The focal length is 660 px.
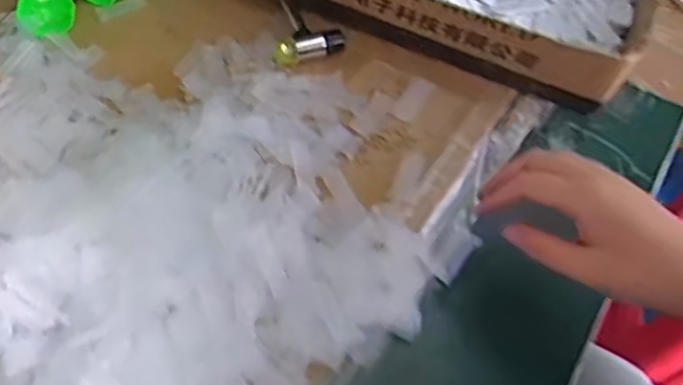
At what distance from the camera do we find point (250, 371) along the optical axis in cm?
42.3

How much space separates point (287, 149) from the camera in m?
0.530

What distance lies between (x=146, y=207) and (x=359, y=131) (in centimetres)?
20.3

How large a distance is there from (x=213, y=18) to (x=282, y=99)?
135mm

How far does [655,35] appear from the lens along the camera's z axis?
685 millimetres

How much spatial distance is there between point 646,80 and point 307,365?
429 mm

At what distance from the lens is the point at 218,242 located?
17.50 inches

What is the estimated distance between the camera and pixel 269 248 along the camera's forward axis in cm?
45.5

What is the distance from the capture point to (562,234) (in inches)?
17.33

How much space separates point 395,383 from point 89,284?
21.7 centimetres

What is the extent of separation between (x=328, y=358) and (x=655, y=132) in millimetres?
369

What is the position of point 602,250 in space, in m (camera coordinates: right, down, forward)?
(0.150, 0.032, 0.420)

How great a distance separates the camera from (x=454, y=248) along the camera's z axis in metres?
0.522

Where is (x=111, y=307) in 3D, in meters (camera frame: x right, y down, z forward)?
(-0.144, 0.071, 0.394)

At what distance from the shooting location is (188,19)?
2.062 ft

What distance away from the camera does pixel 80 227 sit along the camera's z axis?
1.375 ft

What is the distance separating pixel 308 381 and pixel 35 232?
20.3 cm

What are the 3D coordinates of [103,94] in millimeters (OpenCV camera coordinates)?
(-214, -88, 556)
